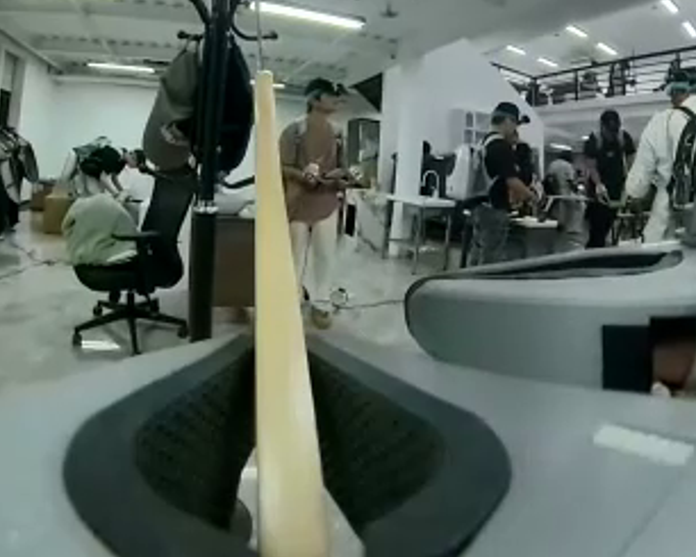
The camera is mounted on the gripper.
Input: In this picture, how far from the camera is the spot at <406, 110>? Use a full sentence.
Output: From the lens, the spot at <406, 110> is about 4.20m away.
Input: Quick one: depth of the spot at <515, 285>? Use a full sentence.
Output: The spot at <515, 285> sits 0.10m from the camera.
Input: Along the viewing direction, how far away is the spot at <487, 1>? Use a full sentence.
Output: Looking through the camera, the spot at <487, 1> is about 2.51m away.
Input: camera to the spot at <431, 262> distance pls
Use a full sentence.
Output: The camera sees the spot at <431, 262> at a depth of 4.20m.
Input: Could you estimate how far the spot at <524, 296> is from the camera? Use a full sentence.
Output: The range from the camera to the spot at <524, 296> is 0.09m.
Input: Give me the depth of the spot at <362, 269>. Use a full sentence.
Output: Along the camera's viewing axis, the spot at <362, 269> is 3.84m out.
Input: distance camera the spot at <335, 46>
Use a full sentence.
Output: The spot at <335, 46> appears at a camera distance of 3.96m.
